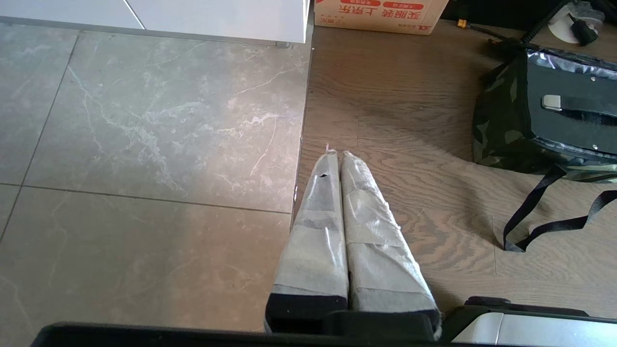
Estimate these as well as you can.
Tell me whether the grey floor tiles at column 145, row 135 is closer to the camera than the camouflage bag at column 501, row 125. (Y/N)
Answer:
N
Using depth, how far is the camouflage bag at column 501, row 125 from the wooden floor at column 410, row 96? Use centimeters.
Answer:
Straight line: 22.1 cm.
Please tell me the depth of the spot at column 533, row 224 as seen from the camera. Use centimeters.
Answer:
About 69.1 cm from the camera.
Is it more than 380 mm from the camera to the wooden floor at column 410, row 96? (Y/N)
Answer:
Y
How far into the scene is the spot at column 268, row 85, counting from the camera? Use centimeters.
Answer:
Maybe 77.7 cm.
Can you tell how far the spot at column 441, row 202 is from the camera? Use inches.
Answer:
It's about 27.7 in away.
